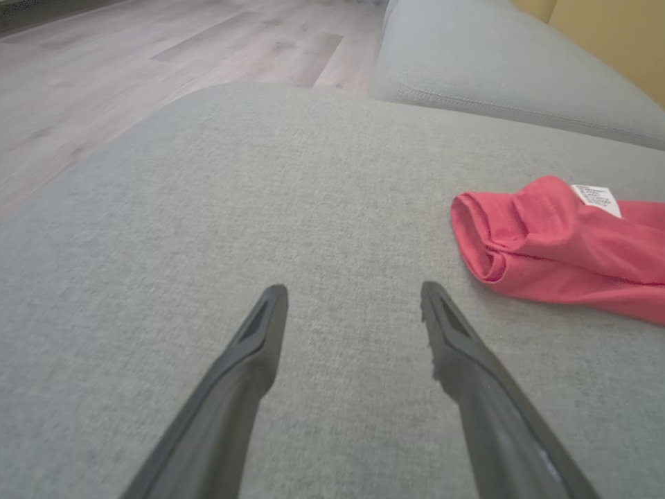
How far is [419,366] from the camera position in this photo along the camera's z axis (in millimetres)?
149

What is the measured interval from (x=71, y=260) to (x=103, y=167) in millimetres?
105

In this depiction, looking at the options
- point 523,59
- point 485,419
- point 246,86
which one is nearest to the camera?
point 485,419

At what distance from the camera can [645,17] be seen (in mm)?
740

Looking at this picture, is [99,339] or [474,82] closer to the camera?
[99,339]

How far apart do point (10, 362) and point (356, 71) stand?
1.761 metres

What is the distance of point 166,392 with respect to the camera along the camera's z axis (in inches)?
5.52

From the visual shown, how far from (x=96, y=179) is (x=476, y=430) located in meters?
0.285

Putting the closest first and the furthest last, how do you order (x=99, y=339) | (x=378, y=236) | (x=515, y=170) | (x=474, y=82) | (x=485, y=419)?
(x=485, y=419)
(x=99, y=339)
(x=378, y=236)
(x=515, y=170)
(x=474, y=82)

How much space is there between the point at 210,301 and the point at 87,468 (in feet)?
0.260

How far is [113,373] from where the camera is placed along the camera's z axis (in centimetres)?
14.5

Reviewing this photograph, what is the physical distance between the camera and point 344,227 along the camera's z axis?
209 millimetres

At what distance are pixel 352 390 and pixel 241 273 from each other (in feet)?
0.276

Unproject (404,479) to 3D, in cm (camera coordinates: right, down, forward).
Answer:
(2.7, 8.7, 12.2)

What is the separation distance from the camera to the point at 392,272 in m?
0.185

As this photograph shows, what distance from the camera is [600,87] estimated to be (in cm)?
56.4

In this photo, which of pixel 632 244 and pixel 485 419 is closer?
pixel 485 419

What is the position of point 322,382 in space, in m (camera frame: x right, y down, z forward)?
(-0.004, 0.058, 0.144)

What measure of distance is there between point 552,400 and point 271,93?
37.4 centimetres

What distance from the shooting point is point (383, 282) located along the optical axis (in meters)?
0.181

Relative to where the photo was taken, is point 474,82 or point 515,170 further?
point 474,82

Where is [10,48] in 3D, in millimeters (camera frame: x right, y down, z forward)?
(-1391, -869, 1489)

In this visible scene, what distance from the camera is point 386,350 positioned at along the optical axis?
0.154m
